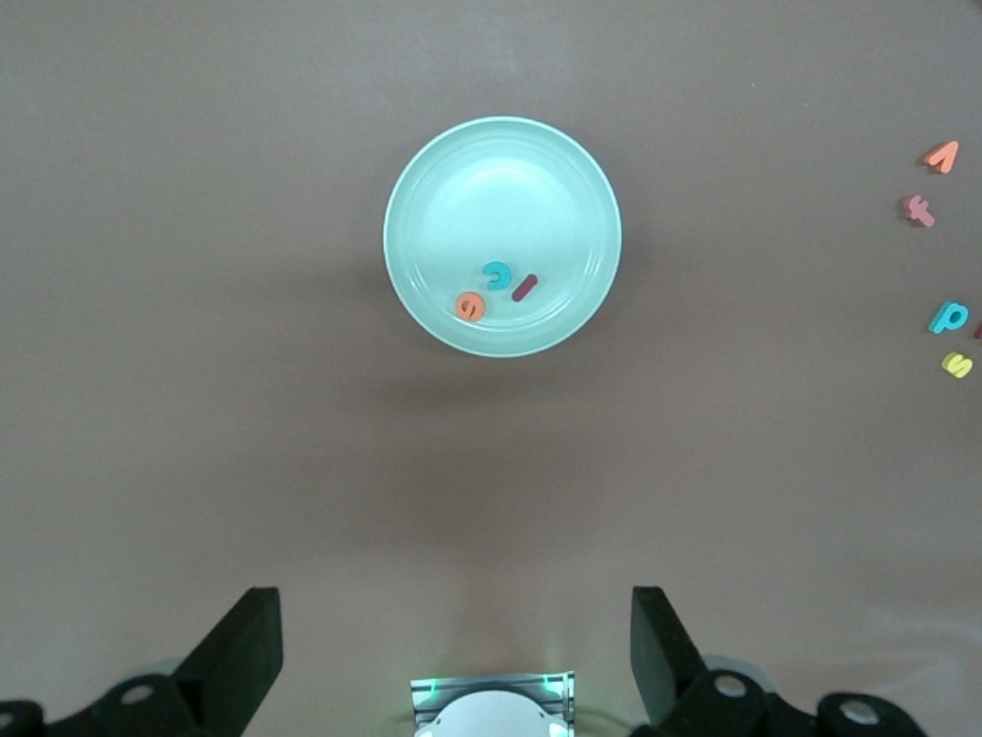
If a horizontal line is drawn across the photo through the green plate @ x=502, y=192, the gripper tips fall below it.
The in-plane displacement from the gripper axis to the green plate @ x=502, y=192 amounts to 0.6 in right and 7.3 in up.
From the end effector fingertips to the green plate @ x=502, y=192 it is 15.7 in.
